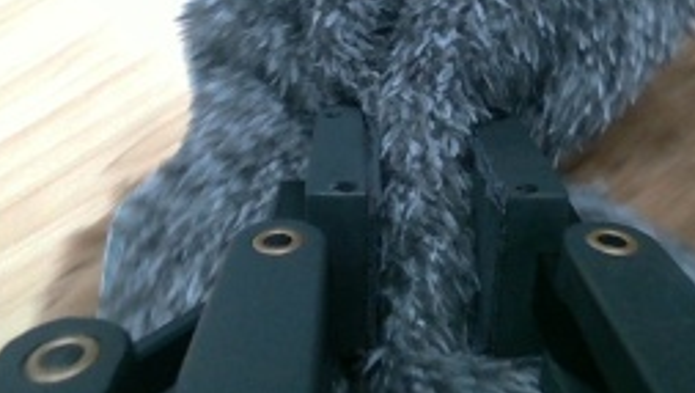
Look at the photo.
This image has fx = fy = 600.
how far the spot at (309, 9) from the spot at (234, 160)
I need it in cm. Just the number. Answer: 3.4
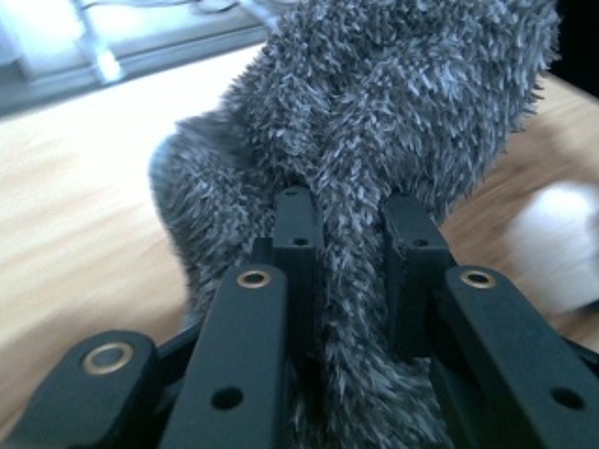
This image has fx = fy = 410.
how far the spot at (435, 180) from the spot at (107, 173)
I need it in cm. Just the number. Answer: 30.5
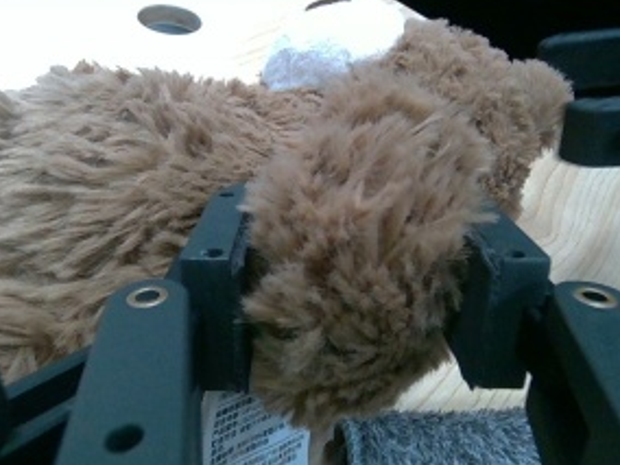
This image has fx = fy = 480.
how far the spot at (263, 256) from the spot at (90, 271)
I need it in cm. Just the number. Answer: 3.6
